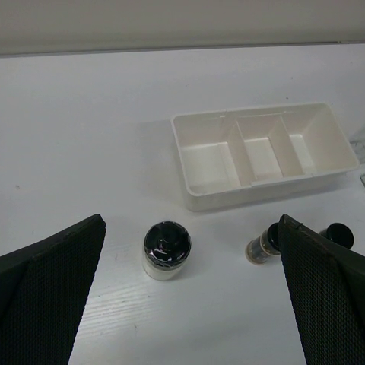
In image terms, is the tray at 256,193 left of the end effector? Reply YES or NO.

NO

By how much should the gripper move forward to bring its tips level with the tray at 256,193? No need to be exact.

22 cm

